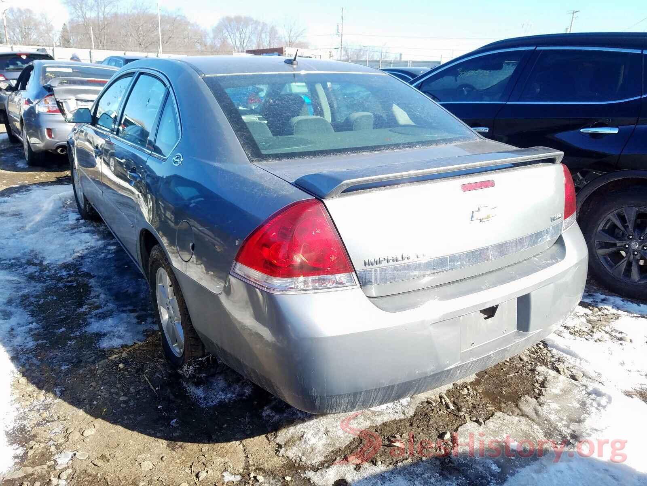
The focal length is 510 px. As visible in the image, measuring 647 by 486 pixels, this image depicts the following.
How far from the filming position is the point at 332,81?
2.99 m

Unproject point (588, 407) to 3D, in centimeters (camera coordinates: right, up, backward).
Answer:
(130, -80, -252)

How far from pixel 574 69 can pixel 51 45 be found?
3420 inches

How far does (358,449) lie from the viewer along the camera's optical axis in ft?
7.41

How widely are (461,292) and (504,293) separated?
0.21 m

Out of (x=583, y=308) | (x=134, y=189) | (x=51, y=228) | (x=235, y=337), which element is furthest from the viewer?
(x=51, y=228)

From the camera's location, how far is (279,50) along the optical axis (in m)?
38.1

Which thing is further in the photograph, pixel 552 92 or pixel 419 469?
pixel 552 92

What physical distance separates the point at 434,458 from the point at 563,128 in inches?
109

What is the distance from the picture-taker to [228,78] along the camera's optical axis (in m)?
2.71

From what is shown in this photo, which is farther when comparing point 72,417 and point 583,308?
point 583,308

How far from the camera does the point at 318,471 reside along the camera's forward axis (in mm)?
2139

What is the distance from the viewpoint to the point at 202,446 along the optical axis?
229cm

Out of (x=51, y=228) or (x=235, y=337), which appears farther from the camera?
(x=51, y=228)

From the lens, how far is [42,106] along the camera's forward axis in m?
7.43

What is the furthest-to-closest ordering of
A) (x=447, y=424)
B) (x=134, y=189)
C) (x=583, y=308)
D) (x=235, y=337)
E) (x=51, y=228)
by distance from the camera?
(x=51, y=228), (x=583, y=308), (x=134, y=189), (x=447, y=424), (x=235, y=337)

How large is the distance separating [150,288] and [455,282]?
1845 mm

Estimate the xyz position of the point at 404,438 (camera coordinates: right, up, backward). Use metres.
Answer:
(0.36, -0.88, -2.32)

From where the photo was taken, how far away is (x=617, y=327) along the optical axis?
3289 mm

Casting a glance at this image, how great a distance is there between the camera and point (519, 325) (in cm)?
220

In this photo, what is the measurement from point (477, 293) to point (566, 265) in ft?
2.00

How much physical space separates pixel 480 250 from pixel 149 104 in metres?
2.14

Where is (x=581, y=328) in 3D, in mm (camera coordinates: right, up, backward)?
(1643, -543, -3281)
